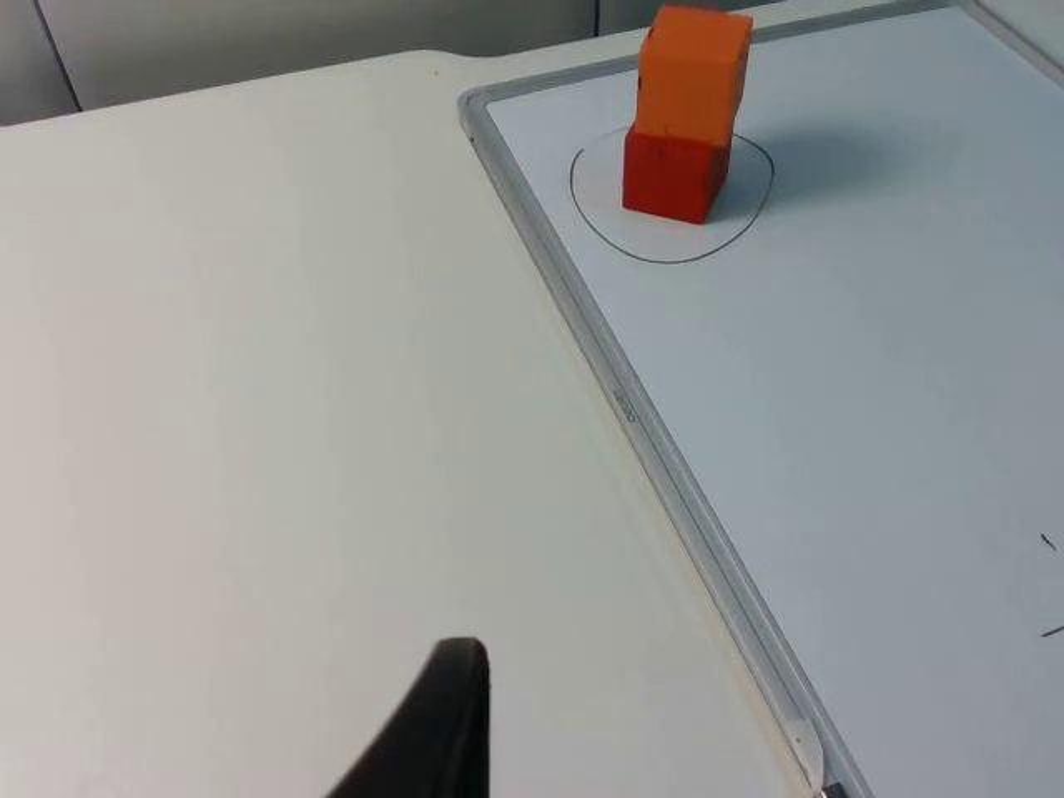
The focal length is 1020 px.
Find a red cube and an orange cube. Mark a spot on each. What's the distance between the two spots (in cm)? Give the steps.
Red cube: at (674, 175), depth ≈ 57.4 cm
Orange cube: at (695, 49), depth ≈ 52.8 cm
Offset in the image plane ≈ 5.4 cm
Depth offset = 57.4 - 52.8 = 4.6 cm
Total distance = √(offset in the image plane² + depth offset²) = √(5.4² + 4.6²) = 7.1 cm
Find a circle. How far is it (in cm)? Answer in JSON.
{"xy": [644, 236], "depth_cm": 59.1}
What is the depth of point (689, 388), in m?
0.515
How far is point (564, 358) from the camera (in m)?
0.537
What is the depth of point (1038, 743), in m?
0.393
